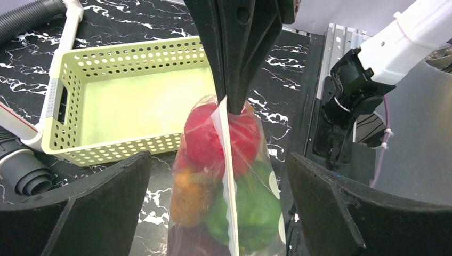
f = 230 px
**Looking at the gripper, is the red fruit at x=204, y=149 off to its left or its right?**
Left, I think.

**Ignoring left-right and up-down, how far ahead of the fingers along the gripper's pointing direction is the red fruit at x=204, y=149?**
Around 0.9 in to go.

